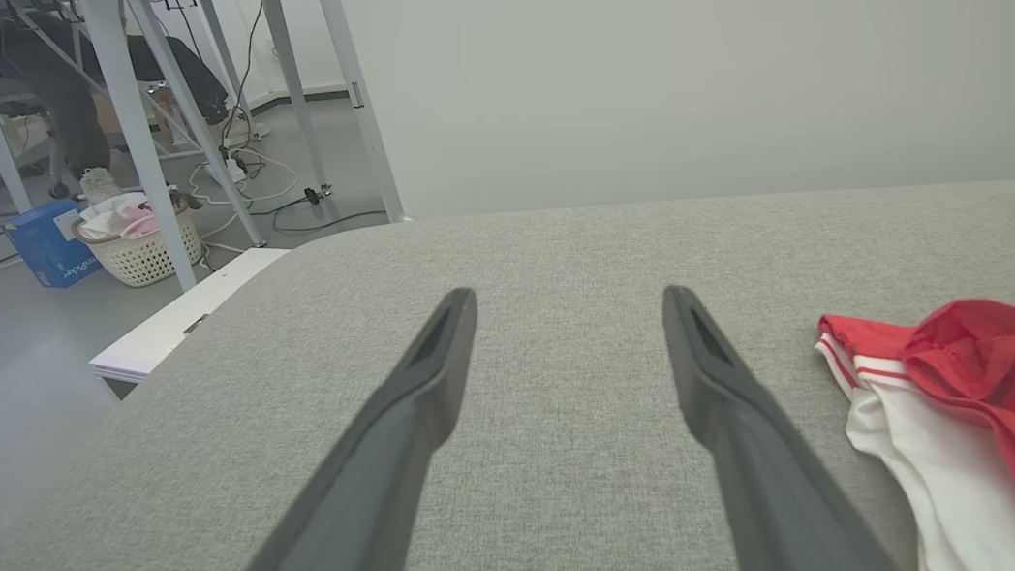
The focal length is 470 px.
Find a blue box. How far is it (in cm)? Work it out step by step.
Pixel: (49, 241)
Endpoints: (36, 208), (69, 286)
Span in pixels = √((69 − 36)² + (286 − 208)²) = 85 px
Physical span ≈ 23.5 cm
Depth = focal length × physical span / span in pixels = 470 × 23.5 / 85 = 129.9 cm
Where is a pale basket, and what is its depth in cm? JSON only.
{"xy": [139, 249], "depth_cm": 116.6}
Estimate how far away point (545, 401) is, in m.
0.257
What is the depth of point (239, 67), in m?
2.595
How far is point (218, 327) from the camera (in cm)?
38.3
